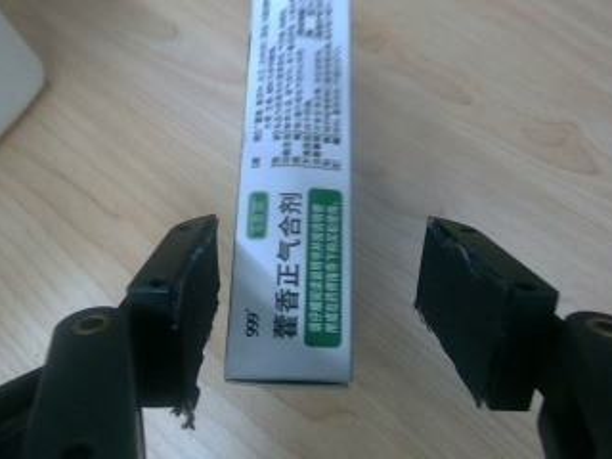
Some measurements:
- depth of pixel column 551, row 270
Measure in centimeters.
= 19.3
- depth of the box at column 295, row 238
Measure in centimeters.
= 9.6
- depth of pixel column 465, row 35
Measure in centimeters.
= 22.4
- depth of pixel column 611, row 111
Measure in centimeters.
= 21.5
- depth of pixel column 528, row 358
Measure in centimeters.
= 7.4
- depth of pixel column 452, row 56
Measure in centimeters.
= 22.1
